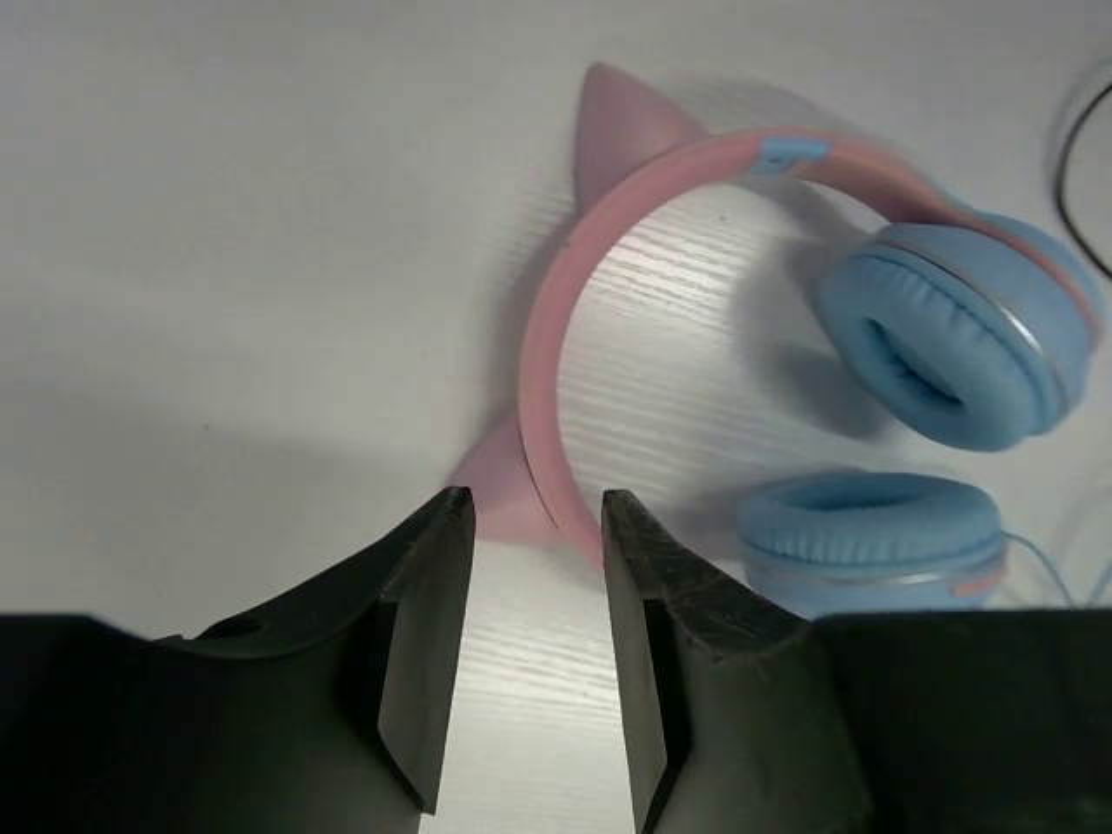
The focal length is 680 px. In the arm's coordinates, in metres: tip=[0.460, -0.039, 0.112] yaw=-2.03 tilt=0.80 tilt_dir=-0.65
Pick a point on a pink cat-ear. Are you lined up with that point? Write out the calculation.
Pink cat-ear: pixel (631, 125)
Where the gripper would land, going straight down: (493, 445)
Gap right in the image ≈ 0.051 m
Gap up in the image ≈ 0.112 m
Image right, in the arm's axes = (cos(yaw), sin(yaw)) = (cos(-2.03), sin(-2.03)) = (-0.443, -0.896)
Image up, in the arm's axes = (-sin(yaw), cos(yaw)) = (0.896, -0.443)
Move = gap right * image right + gap up * image up = 0.051 * (-0.443, -0.896) + 0.112 * (0.896, -0.443) = (0.078, -0.095) m
Goal = tip + move = (0.460, -0.039) + (0.078, -0.095) = (0.538, -0.134) m
Length of the move = sqrt(0.078^2 + (-0.095)^2) = 0.123 m
Lined up (within 0.02 m)? 0.123 >= 0.02, so no
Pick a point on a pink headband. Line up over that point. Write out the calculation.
Pink headband: pixel (523, 473)
Where the gripper would land, going straight down: (493, 445)
Gap right in the image ≈ 0.011 m
Gap up in the image ≈ -0.010 m
Image right, in the arm's axes = (cos(yaw), sin(yaw)) = (cos(-2.03), sin(-2.03)) = (-0.443, -0.896)
Image up, in the arm's axes = (-sin(yaw), cos(yaw)) = (0.896, -0.443)
Move = gap right * image right + gap up * image up = 0.011 * (-0.443, -0.896) + (-0.010) * (0.896, -0.443) = (-0.014, -0.005) m
Goal = tip + move = (0.460, -0.039) + (-0.014, -0.005) = (0.446, -0.044) m
Length of the move = sqrt((-0.014)^2 + (-0.005)^2) = 0.015 m
Lined up to begin with (within 0.02 m)? 0.015 < 0.02, so yes
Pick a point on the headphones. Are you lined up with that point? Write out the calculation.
Headphones: pixel (963, 313)
Where the gripper would land, going straight down: (493, 445)
Gap right in the image ≈ 0.133 m
Gap up in the image ≈ 0.043 m
Image right, in the arm's axes = (cos(yaw), sin(yaw)) = (cos(-2.03), sin(-2.03)) = (-0.443, -0.896)
Image up, in the arm's axes = (-sin(yaw), cos(yaw)) = (0.896, -0.443)
Move = gap right * image right + gap up * image up = 0.133 * (-0.443, -0.896) + 0.043 * (0.896, -0.443) = (-0.020, -0.138) m
Goal = tip + move = (0.460, -0.039) + (-0.020, -0.138) = (0.440, -0.177) m
Length of the move = sqrt((-0.020)^2 + (-0.138)^2) = 0.139 m
Lined up (within 0.02 m)? 0.139 >= 0.02, so no
